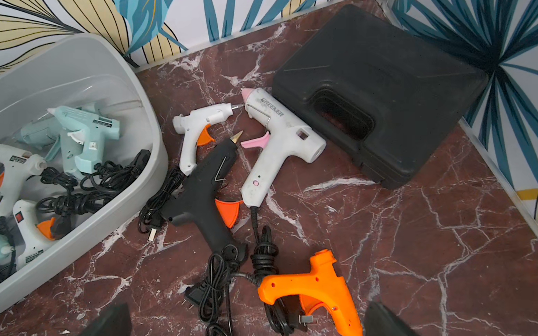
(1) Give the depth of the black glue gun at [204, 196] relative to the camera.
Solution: The depth of the black glue gun at [204, 196] is 35.0 centimetres.
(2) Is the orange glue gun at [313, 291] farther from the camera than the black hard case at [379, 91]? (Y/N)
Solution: N
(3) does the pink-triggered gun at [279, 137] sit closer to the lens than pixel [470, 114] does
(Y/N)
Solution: Y
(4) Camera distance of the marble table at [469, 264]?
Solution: From the lens, the marble table at [469, 264] is about 33.6 centimetres away.
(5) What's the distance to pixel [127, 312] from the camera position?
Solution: Seen from the camera, pixel [127, 312] lies at a depth of 9.0 centimetres.
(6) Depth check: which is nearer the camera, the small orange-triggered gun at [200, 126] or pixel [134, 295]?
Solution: Of the small orange-triggered gun at [200, 126] and pixel [134, 295], nearest the camera position is pixel [134, 295].
